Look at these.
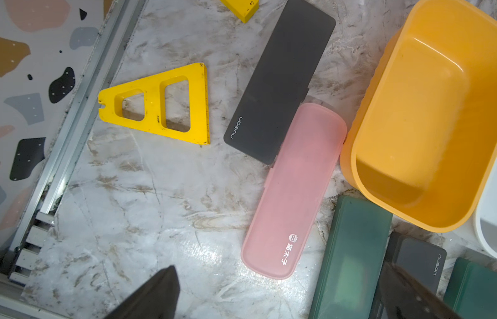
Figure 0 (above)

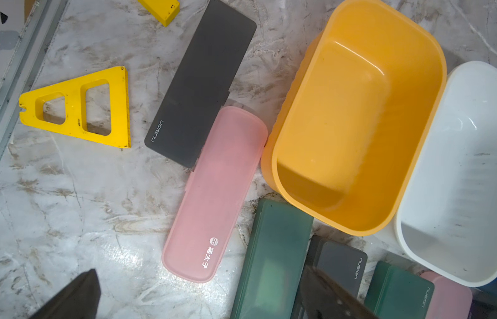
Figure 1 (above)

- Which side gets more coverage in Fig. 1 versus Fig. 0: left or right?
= right
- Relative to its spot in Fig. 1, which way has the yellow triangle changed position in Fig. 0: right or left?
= right
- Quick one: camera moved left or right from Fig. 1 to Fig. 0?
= left
